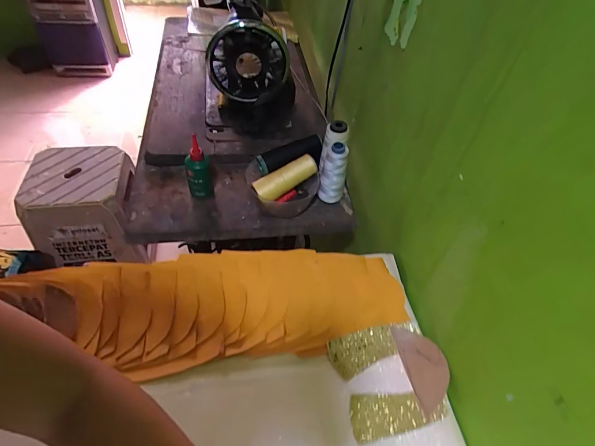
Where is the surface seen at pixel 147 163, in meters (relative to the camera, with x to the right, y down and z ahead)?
(-0.290, -0.115, 0.715)

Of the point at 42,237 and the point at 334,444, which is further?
the point at 42,237

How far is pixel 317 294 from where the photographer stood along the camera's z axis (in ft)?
1.713

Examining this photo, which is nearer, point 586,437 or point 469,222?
point 586,437

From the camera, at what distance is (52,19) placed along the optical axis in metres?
2.052

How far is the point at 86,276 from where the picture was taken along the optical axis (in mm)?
509

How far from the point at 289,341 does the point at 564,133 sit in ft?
1.216

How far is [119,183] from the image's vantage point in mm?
1185

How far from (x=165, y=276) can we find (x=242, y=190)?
211mm

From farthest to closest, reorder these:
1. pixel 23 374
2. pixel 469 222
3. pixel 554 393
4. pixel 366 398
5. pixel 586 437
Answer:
pixel 366 398 → pixel 469 222 → pixel 554 393 → pixel 586 437 → pixel 23 374

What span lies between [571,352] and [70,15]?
2648mm

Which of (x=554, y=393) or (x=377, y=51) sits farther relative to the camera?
(x=377, y=51)

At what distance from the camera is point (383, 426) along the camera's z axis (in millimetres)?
433

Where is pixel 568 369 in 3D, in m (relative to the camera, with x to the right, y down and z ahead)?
(0.213, 0.115, 0.291)

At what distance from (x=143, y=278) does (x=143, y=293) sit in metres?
0.021

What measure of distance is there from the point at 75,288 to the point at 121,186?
29.75 inches

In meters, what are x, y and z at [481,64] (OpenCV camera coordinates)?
(0.190, -0.164, 0.383)

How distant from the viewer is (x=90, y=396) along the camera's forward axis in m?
0.261

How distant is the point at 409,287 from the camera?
0.567 meters

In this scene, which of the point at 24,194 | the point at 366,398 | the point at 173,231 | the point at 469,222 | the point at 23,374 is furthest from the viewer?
the point at 24,194

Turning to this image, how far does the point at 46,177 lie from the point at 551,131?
1.299 metres

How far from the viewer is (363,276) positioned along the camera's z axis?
55.3 cm

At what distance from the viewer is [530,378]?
1.078 feet
